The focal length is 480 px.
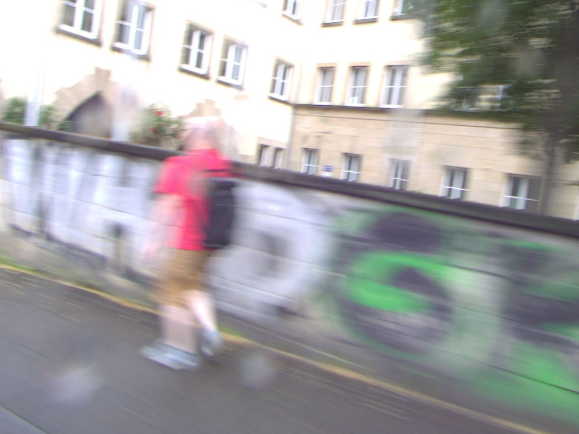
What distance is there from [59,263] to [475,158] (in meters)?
15.0

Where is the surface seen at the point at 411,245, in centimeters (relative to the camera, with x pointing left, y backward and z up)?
(-89, -338, -20)

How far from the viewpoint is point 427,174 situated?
18.7m

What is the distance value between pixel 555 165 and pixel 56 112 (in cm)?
1620

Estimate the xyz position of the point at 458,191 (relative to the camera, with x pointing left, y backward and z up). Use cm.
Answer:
(-663, -1797, 97)

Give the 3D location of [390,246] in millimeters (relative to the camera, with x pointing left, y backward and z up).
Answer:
(-763, -3513, -211)

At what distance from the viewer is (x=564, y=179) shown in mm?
3961

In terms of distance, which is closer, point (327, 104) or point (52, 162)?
point (52, 162)

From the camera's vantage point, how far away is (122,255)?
522cm

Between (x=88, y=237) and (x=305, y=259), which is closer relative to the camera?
(x=305, y=259)

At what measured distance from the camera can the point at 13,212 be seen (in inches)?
256

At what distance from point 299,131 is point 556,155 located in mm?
20504

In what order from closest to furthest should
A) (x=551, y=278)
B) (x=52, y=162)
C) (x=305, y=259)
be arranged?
(x=551, y=278), (x=305, y=259), (x=52, y=162)

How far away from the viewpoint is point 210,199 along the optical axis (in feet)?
10.9

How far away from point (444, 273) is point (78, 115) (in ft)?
68.0

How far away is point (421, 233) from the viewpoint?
10.9 ft

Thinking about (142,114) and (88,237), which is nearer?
(88,237)

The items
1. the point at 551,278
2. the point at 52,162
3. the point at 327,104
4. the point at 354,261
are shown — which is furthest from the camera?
the point at 327,104

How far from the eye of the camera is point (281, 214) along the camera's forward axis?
13.4 ft

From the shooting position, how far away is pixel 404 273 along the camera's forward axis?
3.44 meters

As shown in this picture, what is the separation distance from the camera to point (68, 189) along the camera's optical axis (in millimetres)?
5850

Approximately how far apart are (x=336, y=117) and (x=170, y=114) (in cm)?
736

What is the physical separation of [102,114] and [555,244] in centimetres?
2155
